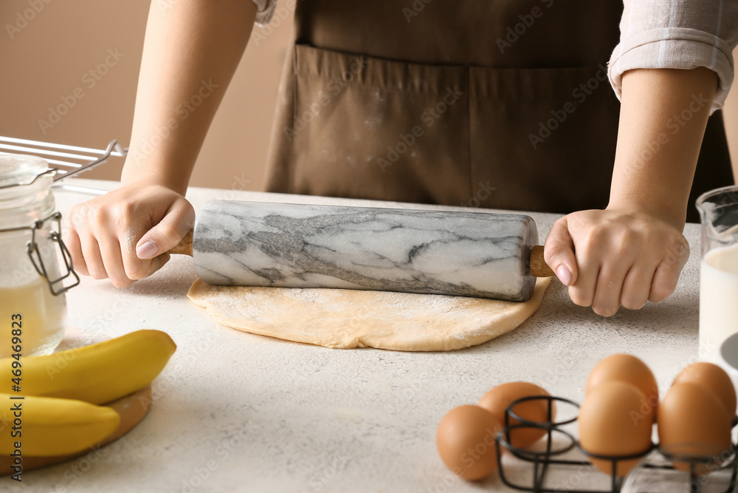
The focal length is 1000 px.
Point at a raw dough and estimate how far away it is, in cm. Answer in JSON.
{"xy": [364, 315], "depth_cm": 76.7}
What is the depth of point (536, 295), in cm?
79.6
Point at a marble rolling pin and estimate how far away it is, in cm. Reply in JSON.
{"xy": [367, 247], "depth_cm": 78.9}
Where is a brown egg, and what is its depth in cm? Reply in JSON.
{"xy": [614, 425], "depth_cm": 52.9}
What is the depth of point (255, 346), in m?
0.734
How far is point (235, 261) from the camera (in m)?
0.814
